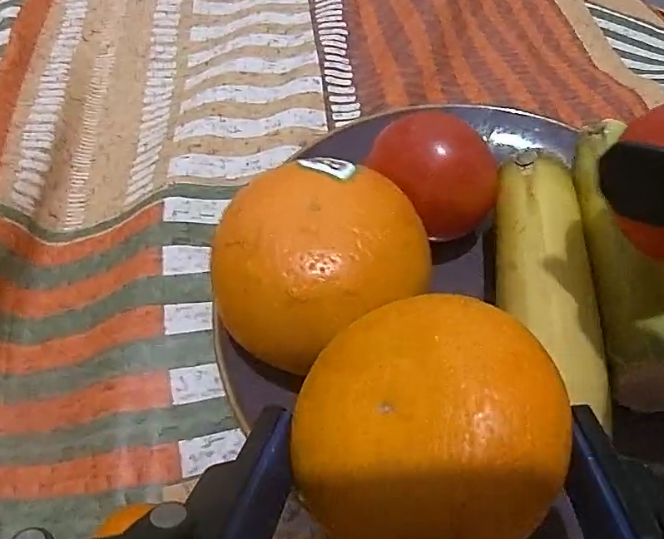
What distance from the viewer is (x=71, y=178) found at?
8.85 inches

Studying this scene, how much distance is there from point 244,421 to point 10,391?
100 millimetres

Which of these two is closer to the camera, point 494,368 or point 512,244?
point 494,368

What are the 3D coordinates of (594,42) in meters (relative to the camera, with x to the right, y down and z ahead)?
(0.179, -0.166, 0.304)

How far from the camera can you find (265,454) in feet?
0.32

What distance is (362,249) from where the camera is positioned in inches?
5.33

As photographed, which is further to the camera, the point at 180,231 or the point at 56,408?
the point at 180,231

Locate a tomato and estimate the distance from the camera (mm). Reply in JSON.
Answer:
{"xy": [433, 172], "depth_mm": 166}

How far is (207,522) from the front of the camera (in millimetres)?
77

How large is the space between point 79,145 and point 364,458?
221 mm

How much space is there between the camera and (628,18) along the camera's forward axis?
0.34 m

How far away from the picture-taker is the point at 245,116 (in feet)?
0.77

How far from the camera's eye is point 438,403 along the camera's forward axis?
0.295 ft

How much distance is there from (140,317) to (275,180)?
7.3 centimetres

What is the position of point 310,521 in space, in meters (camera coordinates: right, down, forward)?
(-0.009, 0.073, 0.138)

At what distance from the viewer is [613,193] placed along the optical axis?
10.5cm

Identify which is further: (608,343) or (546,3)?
(546,3)

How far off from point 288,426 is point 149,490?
7.1 cm
